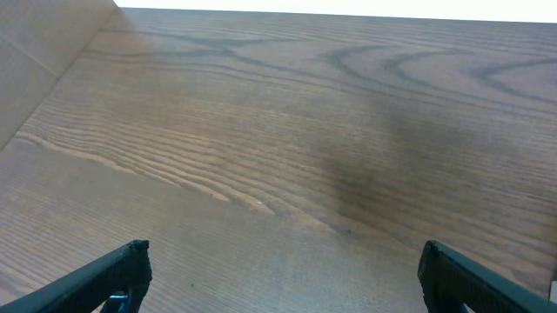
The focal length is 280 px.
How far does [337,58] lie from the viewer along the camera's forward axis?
424mm

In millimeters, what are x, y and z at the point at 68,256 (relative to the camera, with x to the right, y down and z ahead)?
(-281, 131, 369)

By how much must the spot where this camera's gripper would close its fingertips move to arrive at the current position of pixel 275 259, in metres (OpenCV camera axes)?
(-0.005, 0.080, 0.218)

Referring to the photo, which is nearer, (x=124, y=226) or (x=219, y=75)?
(x=124, y=226)

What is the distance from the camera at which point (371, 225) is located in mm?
308

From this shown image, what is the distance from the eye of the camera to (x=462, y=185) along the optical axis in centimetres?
30.6

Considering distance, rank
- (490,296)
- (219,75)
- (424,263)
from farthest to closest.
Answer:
(219,75), (424,263), (490,296)

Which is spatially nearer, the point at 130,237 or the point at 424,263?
the point at 424,263

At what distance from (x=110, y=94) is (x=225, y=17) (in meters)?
0.251

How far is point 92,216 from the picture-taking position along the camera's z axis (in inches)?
15.33

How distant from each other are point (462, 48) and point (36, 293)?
0.480m

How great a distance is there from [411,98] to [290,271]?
0.867 ft

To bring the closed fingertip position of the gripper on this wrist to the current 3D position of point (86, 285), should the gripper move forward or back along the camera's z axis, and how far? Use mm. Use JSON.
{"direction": "back", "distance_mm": 25}

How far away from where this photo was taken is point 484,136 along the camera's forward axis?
1.066 feet

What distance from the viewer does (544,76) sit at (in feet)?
1.123

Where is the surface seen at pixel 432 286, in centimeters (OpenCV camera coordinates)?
(4.5, 3.9, 8.4)

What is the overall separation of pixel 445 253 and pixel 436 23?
1.453ft

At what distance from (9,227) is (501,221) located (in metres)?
0.636

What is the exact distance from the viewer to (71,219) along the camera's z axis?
39.5 cm

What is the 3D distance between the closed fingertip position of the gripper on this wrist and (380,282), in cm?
23.1

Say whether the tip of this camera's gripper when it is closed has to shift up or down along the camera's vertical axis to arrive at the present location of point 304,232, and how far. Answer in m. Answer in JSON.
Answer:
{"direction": "down", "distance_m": 0.052}

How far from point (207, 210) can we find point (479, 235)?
30.3cm

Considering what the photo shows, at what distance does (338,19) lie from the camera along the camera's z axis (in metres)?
0.461

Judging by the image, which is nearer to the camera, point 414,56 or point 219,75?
point 414,56

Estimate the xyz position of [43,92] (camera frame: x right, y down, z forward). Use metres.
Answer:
(-0.458, -0.125, 0.540)

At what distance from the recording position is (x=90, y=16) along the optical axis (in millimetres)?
586

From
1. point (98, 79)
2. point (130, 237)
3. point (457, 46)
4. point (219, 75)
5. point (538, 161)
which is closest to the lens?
point (538, 161)
